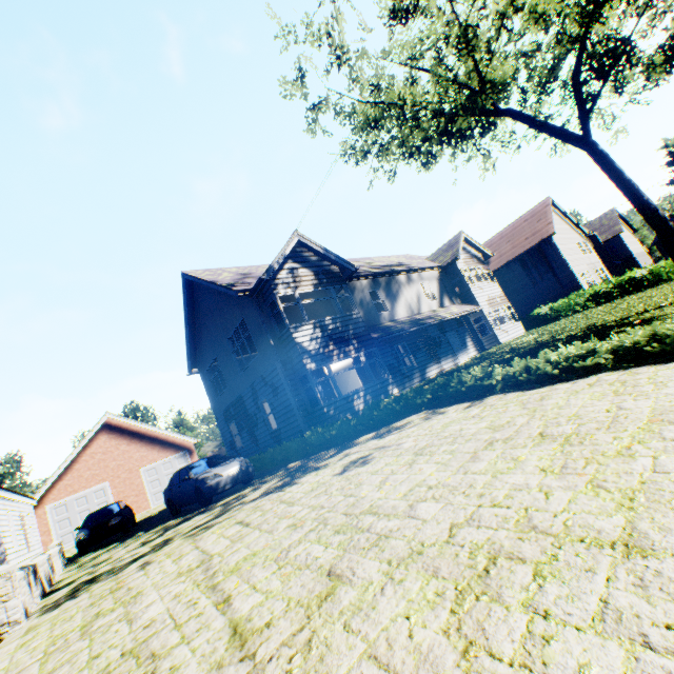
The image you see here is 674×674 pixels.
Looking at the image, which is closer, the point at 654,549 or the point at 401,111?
the point at 654,549

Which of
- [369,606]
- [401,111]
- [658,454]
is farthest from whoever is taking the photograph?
[401,111]

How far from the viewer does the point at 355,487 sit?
5.78 metres

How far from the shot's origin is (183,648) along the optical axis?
3.11 metres

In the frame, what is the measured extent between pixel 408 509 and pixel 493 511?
1.11 metres

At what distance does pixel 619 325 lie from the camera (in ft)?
35.6

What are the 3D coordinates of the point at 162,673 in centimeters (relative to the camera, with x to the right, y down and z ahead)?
(-149, 287, 288)

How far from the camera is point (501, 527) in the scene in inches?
122

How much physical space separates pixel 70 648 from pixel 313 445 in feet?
29.7

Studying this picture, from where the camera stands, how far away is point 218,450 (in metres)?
74.7

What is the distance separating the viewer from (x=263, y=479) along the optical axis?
11.6 metres

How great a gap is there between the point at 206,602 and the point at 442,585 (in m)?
2.75

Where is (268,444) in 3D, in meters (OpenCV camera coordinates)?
(-3.40, 5.32, 16.61)

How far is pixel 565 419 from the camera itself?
5.19m

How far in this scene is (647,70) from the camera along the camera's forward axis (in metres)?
12.8

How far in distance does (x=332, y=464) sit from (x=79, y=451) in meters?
24.9

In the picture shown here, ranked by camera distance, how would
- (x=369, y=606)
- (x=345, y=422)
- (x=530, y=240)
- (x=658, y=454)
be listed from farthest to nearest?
(x=530, y=240) > (x=345, y=422) > (x=658, y=454) > (x=369, y=606)

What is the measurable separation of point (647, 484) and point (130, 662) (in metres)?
5.00

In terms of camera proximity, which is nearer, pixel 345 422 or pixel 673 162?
pixel 345 422

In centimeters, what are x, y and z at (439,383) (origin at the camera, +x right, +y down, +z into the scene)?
(322, 147, 1056)

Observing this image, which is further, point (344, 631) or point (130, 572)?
point (130, 572)

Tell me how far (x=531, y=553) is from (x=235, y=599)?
118 inches

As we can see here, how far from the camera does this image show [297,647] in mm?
2584
